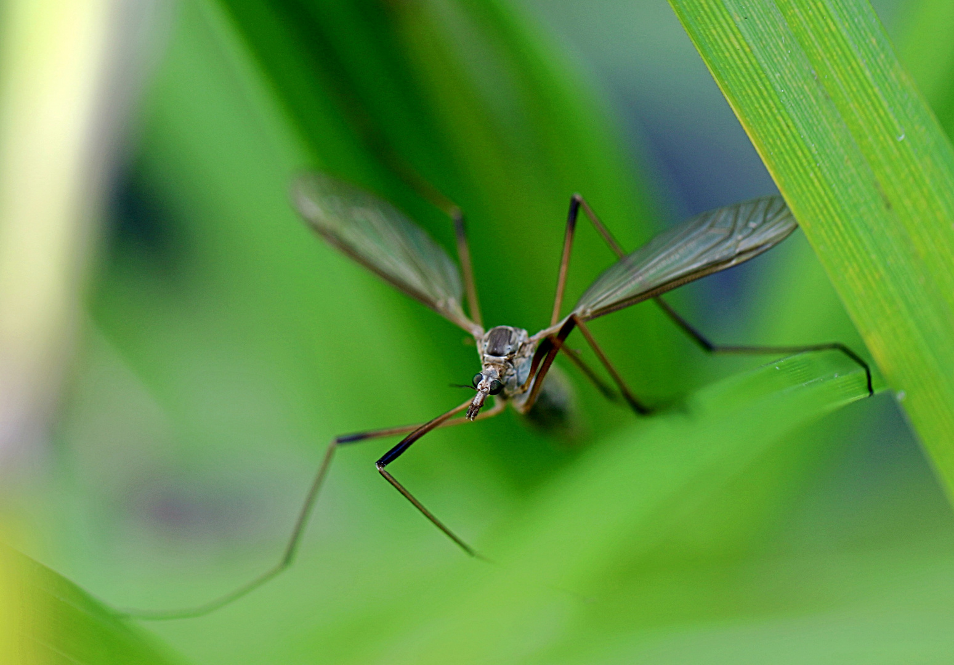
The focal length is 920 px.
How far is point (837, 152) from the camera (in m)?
0.039
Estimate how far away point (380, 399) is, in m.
0.066
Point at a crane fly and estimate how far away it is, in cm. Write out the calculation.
Pixel: (513, 345)
Edges: (124, 614), (794, 224)
Size in pixels = sqrt((794 - 124)^2 + (614 - 224)^2) = 775 px
True size: about 4.8 cm
Distance = focal length * true size / size in pixels = 920 * 4.8 / 775 = 5.7 cm
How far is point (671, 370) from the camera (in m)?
0.065
